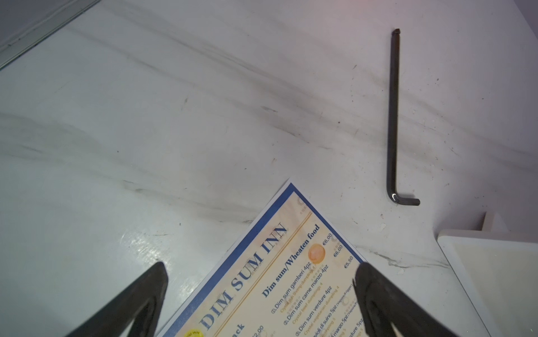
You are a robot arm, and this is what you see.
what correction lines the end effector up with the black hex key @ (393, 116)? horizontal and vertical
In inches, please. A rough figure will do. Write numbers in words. Six inches right; one inch up.
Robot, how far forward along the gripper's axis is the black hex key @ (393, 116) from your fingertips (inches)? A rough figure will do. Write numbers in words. Six inches.
